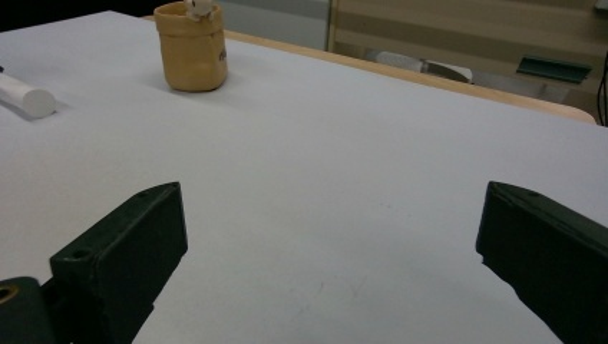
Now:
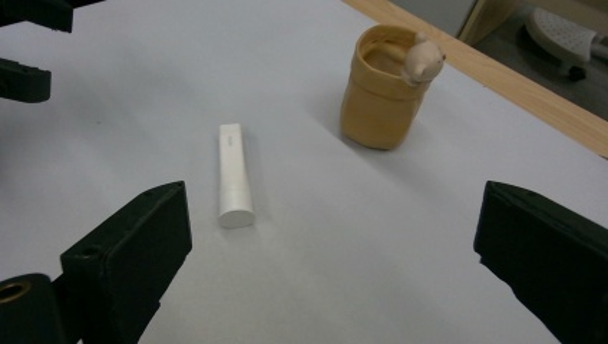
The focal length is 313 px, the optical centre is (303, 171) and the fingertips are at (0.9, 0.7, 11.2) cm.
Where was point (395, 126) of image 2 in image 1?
[204, 65]
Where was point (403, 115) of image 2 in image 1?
[205, 50]
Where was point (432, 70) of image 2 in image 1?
[203, 1]
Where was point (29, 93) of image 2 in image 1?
out of view
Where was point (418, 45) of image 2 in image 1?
out of view
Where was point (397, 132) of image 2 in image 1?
[209, 70]
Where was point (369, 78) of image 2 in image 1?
[164, 23]
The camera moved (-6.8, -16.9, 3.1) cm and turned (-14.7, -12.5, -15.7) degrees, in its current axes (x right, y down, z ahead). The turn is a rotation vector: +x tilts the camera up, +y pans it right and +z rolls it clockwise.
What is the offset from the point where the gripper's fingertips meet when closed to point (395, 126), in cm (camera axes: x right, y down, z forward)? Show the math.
Same point in image 1: (204, 65)
Lens distortion: small
With the camera's turn undone = (204, 65) rotated by (14.7, 12.5, 15.7) degrees = (313, -46)
Shift in y = -46 - 126 = -172 px
Pixels from centre = -46 - 171 = -217 px
Depth = (focal length · move down - pixels from centre · move ahead) / shift = (313 · (-16.9) - (-217) · 3.1) / (-172) = (-5289.7 - (-672.7)) / (-172) = -4617 / (-172) = 26.8 cm
Right of the camera = (x - centre x) · depth / focal length = (395 - 303) · 26.8 / 313 = 7.9 cm
Down from the camera = (y - centre y) · depth / focal length = (126 - 171) · 26.8 / 313 = -3.9 cm
From the fingertips = (right, down, depth) - fingertips = (7.9, -3.9, 26.8) - (0.9, 0.7, 11.2) = (7.0, -4.6, 15.6) cm
Would the fingertips close on that exact spot? no
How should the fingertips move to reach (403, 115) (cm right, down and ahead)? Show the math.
Same point in image 1: (205, 50)
Lens distortion: small
With the camera's turn undone = (205, 50) rotated by (14.7, 12.5, 15.7) degrees = (318, -64)
Shift in y = -64 - 115 = -179 px
Pixels from centre = -64 - 171 = -235 px
Depth = (focal length · move down - pixels from centre · move ahead) / shift = (313 · (-16.9) - (-235) · 3.1) / (-179) = (-5289.7 - (-728.5)) / (-179) = -4561.2 / (-179) = 25.5 cm
Right of the camera = (x - centre x) · depth / focal length = (403 - 303) · 25.5 / 313 = 8.1 cm
Down from the camera = (y - centre y) · depth / focal length = (115 - 171) · 25.5 / 313 = -4.6 cm
From the fingertips = (right, down, depth) - fingertips = (8.1, -4.6, 25.5) - (0.9, 0.7, 11.2) = (7.2, -5.3, 14.3) cm
Would the fingertips close on that exact spot? no
